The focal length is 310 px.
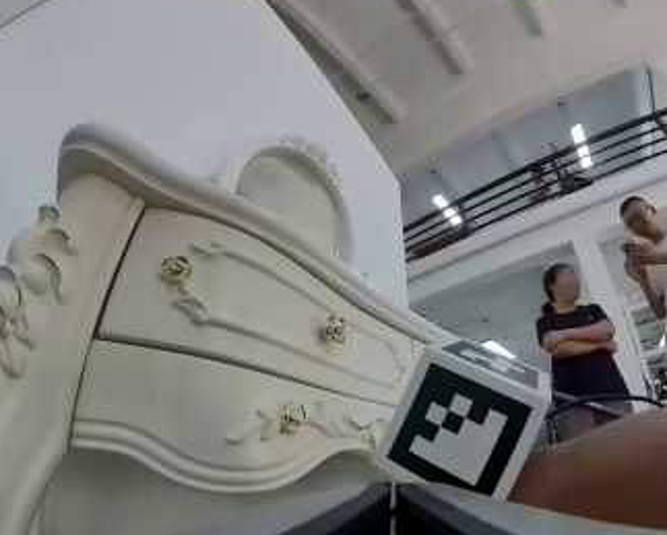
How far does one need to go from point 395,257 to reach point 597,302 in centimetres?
198.1

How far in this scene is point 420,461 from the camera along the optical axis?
0.116 metres

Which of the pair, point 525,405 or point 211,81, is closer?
point 525,405

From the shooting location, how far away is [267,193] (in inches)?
39.99

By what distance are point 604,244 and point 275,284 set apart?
3.443 metres

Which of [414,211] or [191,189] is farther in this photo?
[414,211]

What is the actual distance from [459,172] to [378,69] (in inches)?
72.02

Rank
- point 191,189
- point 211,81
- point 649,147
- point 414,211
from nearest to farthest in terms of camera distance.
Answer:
point 191,189 < point 211,81 < point 649,147 < point 414,211

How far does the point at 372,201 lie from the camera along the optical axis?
146.1 cm

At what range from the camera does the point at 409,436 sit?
0.124 meters

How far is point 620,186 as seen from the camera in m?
2.129

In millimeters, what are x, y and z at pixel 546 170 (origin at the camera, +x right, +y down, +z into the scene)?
(2399, -1248, 3135)

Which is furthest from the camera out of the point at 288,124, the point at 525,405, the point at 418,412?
the point at 288,124

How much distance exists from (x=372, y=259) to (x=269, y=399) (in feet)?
3.375

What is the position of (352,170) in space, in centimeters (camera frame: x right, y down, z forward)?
(7.7, -44.6, 144.2)

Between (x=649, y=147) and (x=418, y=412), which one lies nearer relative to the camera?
(x=418, y=412)

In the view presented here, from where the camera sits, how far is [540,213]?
2721 millimetres

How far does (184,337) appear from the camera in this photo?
222mm

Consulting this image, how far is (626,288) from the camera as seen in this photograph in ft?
9.636

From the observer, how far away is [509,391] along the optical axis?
0.366 ft

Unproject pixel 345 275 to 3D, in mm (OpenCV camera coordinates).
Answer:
(14, 10, 376)

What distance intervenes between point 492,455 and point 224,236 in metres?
0.262

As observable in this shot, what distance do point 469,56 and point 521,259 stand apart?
2.717 metres
